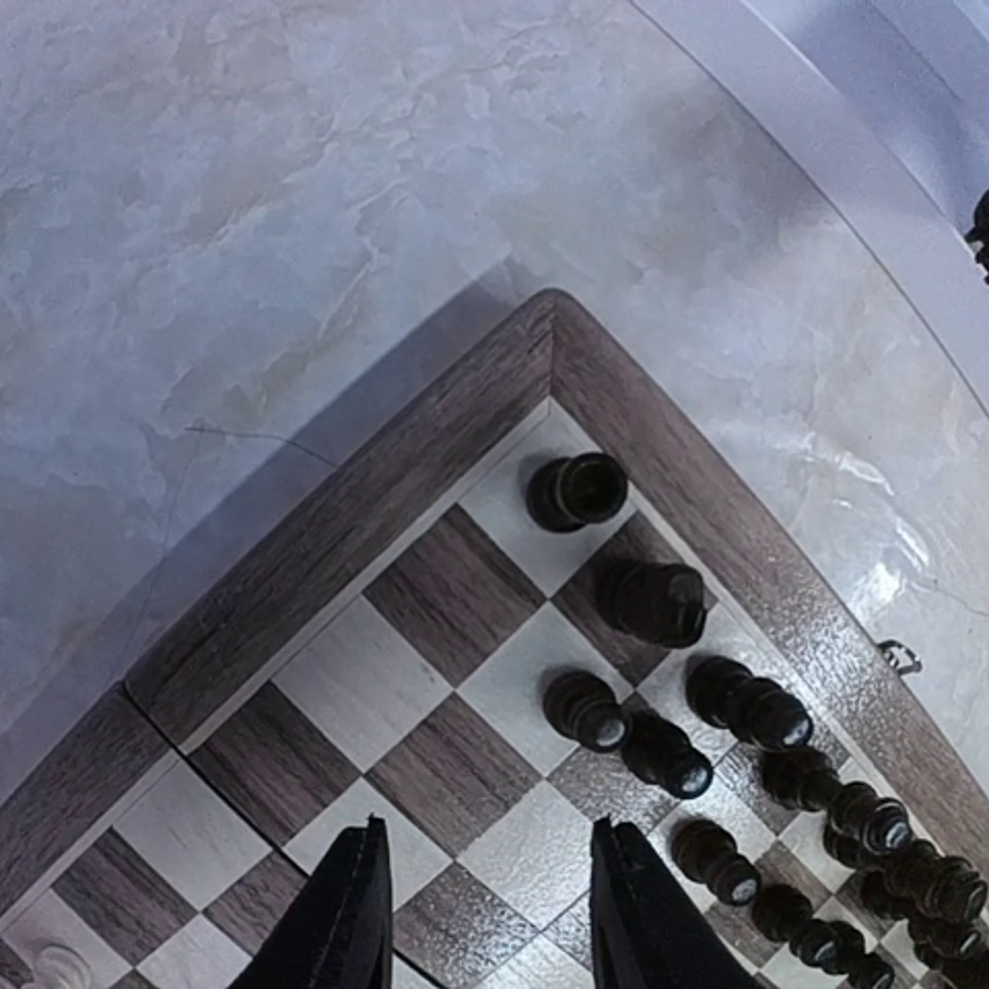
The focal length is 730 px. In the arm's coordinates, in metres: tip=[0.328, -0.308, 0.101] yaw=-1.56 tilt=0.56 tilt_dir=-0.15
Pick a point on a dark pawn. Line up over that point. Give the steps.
Dark pawn: at (658, 753)
Where the gripper would land: (458, 744)
Gap right in the picture ≈ 0.043 m
Gap up in the picture ≈ -0.001 m
Picture right, in the arm's axes = (cos(yaw), sin(yaw)) = (cos(-1.56), sin(-1.56)) = (0.011, -1.000)
Picture up, in the arm's axes = (-sin(yaw), cos(yaw)) = (1.000, 0.011)
Move = gap right × picture right + gap up × picture up = 0.043 × (0.011, -1.000) + (-0.001) × (1.000, 0.011) = (-0.001, -0.043) m
New position = tip + move = (0.328, -0.308) + (-0.001, -0.043) = (0.327, -0.351) m
Length of the move = √((-0.001)² + (-0.043)²) = 0.043 m
Already lined up (within 0.02 m)? 0.043 ≥ 0.02, so no
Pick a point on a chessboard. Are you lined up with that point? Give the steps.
Chessboard: at (361, 674)
Where the gripper would land: (458, 744)
Gap right in the picture ≈ -0.022 m
Gap up in the picture ≈ 0.017 m
Picture right, in the arm's axes = (cos(yaw), sin(yaw)) = (cos(-1.56), sin(-1.56)) = (0.011, -1.000)
Picture up, in the arm's axes = (-sin(yaw), cos(yaw)) = (1.000, 0.011)
Move = gap right × picture right + gap up × picture up = -0.022 × (0.011, -1.000) + 0.017 × (1.000, 0.011) = (0.017, 0.022) m
New position = tip + move = (0.328, -0.308) + (0.017, 0.022) = (0.345, -0.286) m
Length of the move = √(0.017² + 0.022²) = 0.028 m
Lined up (within 0.02 m)? 0.028 ≥ 0.02, so no
